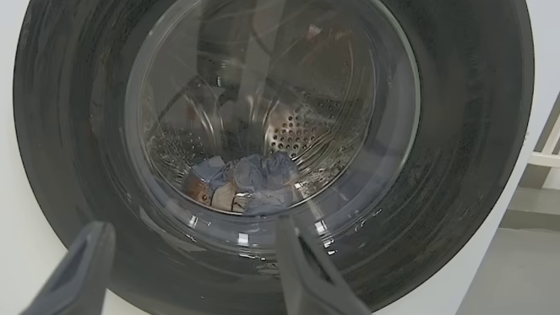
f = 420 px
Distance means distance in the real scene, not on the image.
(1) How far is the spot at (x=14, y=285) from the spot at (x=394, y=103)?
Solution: Around 17.8 inches
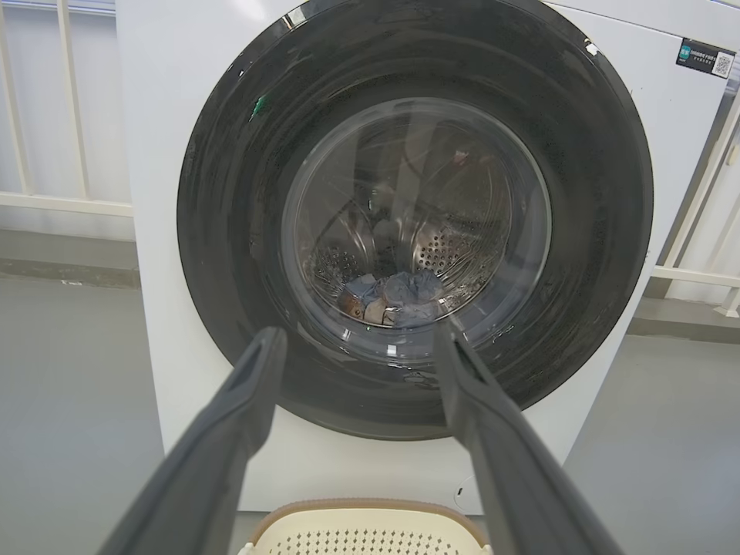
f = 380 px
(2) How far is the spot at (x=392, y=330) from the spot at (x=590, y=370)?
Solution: Around 10.2 inches
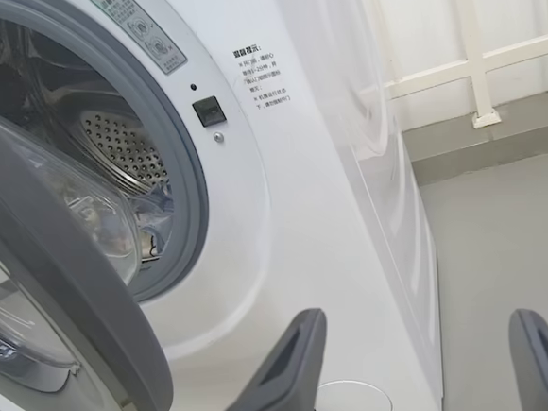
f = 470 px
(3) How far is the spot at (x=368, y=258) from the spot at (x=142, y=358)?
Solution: Around 8.3 inches
